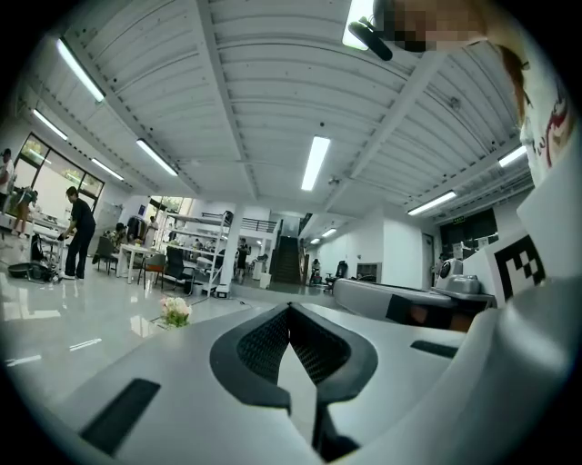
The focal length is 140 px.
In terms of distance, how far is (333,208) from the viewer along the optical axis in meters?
3.982

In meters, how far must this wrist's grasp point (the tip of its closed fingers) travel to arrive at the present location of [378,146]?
2.262

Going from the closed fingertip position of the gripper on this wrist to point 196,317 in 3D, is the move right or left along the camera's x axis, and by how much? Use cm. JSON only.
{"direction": "left", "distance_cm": 147.7}

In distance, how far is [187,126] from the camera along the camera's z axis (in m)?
1.638

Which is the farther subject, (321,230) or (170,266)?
(321,230)

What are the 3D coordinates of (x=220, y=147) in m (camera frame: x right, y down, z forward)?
(-1.320, -1.639, 2.193)

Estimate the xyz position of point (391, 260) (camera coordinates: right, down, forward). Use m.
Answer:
(2.427, 0.635, 2.845)

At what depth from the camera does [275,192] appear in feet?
12.209

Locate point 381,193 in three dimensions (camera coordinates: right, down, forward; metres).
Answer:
(2.194, -0.966, 2.898)

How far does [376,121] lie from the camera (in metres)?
1.346

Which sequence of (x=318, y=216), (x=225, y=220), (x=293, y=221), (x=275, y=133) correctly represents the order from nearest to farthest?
(x=275, y=133)
(x=225, y=220)
(x=318, y=216)
(x=293, y=221)

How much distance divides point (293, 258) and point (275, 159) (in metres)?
4.798

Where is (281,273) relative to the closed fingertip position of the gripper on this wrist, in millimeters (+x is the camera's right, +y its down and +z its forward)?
(-404, 1736, 5878)

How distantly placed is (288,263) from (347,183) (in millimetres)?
4641

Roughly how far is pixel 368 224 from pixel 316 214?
1.646m

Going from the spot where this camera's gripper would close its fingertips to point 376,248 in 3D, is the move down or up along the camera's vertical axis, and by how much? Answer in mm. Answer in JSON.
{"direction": "down", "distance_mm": 317}

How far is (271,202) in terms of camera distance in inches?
154.74

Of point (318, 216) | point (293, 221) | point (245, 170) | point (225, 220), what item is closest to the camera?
point (245, 170)

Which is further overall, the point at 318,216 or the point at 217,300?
the point at 318,216

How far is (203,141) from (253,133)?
3.371 ft

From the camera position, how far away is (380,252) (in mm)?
2977

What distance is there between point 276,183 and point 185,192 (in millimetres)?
3229

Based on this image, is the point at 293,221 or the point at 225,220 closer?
the point at 225,220

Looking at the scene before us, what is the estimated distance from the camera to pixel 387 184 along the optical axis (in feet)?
8.339

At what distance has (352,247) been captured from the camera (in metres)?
4.215

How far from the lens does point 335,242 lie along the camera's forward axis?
501.0 cm

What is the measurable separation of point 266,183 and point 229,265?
92.78 inches
